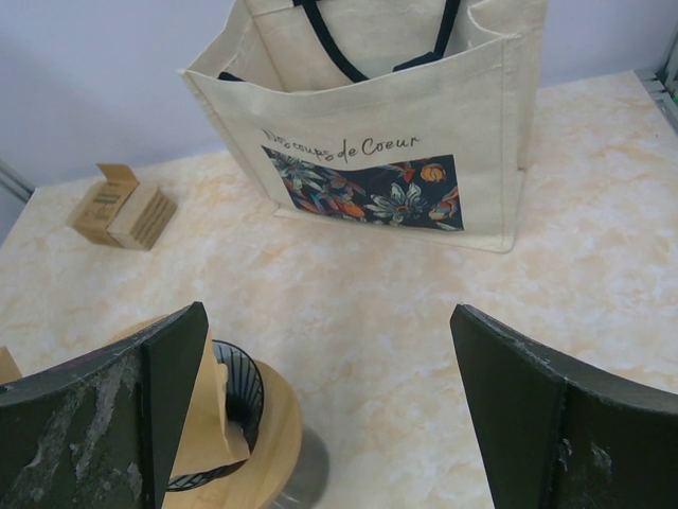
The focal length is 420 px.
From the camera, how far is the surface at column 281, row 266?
About 56.9 centimeters.

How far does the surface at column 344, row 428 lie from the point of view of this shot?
Somewhere near 42.7 centimeters.

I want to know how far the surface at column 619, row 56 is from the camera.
Depth: 60.1 centimeters.

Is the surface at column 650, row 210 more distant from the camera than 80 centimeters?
No

